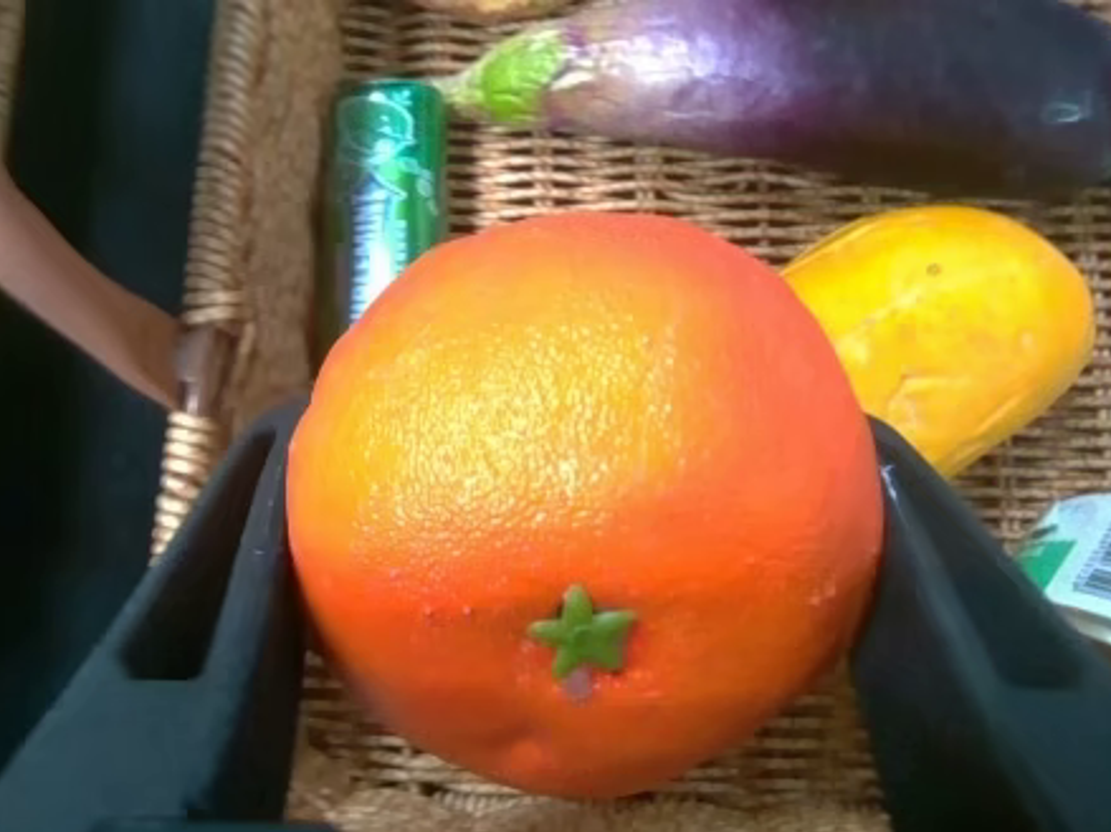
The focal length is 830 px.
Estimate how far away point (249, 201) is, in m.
0.16
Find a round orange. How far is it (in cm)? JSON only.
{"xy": [585, 494], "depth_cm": 8.0}
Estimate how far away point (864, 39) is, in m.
0.19
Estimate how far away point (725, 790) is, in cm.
19.4
